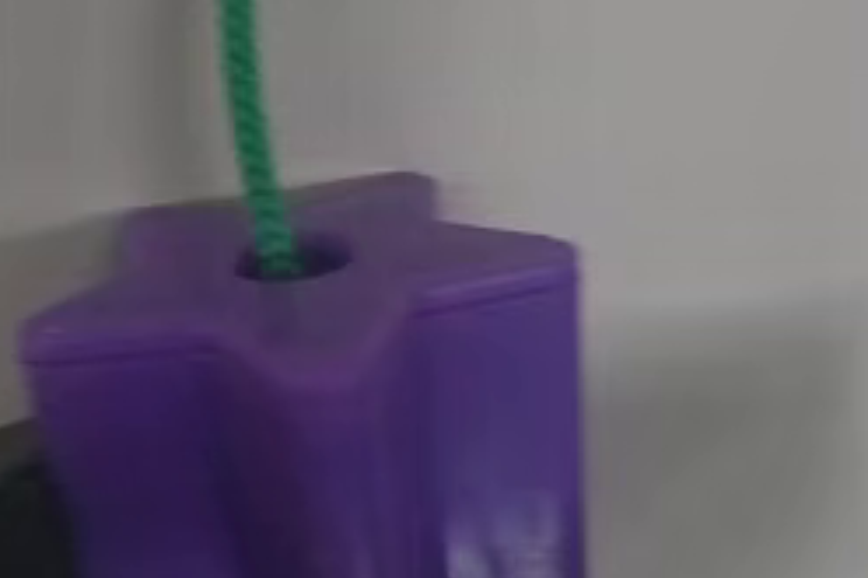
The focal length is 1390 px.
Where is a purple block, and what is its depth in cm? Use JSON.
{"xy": [320, 474], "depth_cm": 7.7}
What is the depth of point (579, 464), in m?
0.088
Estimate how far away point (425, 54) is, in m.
0.094
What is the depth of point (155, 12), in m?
0.091
